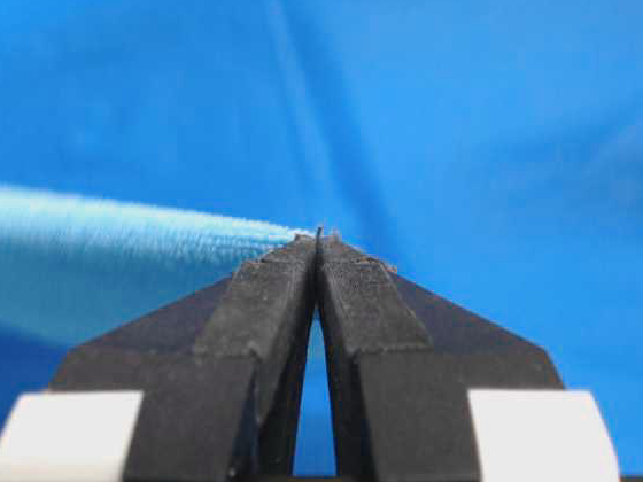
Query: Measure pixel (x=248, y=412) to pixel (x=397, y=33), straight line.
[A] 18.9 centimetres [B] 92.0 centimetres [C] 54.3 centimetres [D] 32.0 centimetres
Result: D
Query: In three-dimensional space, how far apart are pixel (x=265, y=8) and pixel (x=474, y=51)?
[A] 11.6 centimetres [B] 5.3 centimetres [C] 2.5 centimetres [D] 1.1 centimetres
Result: A
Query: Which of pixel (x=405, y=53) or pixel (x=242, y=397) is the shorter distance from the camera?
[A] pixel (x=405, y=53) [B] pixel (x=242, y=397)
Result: B
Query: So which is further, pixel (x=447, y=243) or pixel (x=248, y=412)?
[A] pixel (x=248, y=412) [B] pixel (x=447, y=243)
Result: B
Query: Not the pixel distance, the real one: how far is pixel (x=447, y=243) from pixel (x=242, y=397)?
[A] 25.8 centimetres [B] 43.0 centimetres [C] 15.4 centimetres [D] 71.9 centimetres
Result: A
